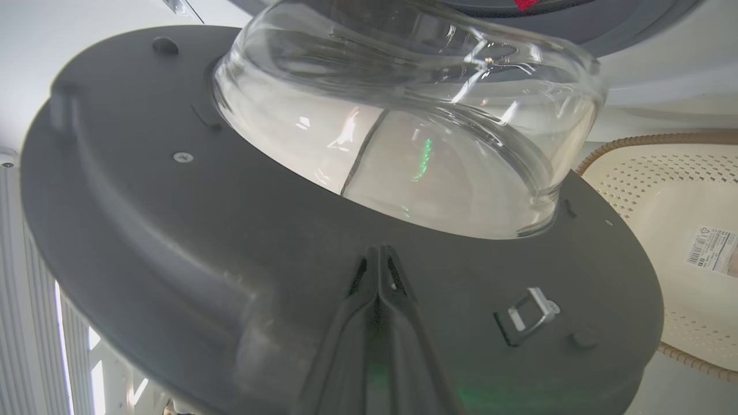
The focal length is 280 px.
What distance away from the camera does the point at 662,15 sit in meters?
0.20

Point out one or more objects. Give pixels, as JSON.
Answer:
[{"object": "small metal latch", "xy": [527, 314]}, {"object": "bulging glass bowl", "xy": [415, 144]}]

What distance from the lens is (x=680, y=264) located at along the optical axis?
351mm

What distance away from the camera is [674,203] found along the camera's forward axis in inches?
13.63

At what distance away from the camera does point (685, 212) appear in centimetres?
34.0

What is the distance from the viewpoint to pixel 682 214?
0.34 meters
